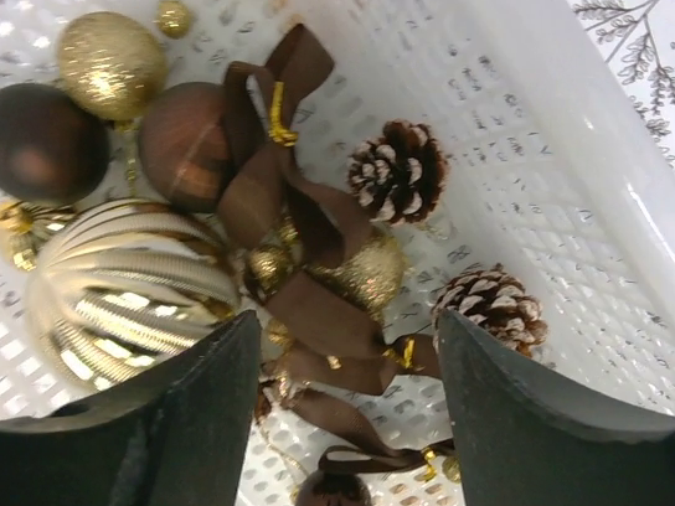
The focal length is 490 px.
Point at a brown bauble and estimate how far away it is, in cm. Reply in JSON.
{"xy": [31, 145], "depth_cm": 17.4}
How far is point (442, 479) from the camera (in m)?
0.242
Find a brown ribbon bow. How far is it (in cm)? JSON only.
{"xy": [310, 313], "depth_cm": 17.7}
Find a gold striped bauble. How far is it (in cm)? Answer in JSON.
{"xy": [124, 294], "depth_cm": 15.6}
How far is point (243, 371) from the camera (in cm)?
12.5
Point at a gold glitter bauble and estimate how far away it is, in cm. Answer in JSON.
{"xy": [109, 65], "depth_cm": 17.1}
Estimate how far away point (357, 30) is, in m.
0.177
